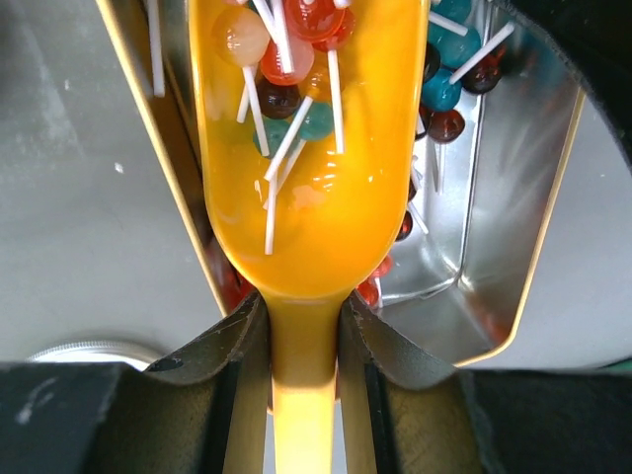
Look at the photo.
The spot at pixel <48, 337> lies at roughly 6.9 in from the camera.
In the depth comparison of the spot at pixel <83, 339> and the spot at pixel <308, 113>, the closer one is the spot at pixel <308, 113>.
Measured from the camera, the farther of the spot at pixel <111, 54> and the spot at pixel <455, 221> is the spot at pixel <455, 221>.
